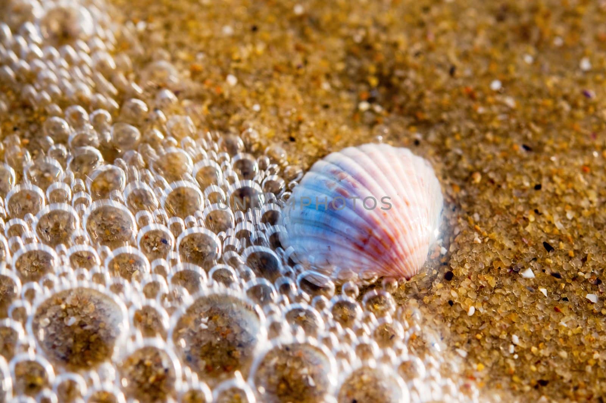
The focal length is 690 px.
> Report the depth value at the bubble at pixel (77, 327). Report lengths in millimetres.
94 mm
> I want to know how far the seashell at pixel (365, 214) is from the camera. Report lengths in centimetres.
10 cm
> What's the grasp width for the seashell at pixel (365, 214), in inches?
1 in
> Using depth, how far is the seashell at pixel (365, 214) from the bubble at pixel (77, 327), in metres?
0.04 m
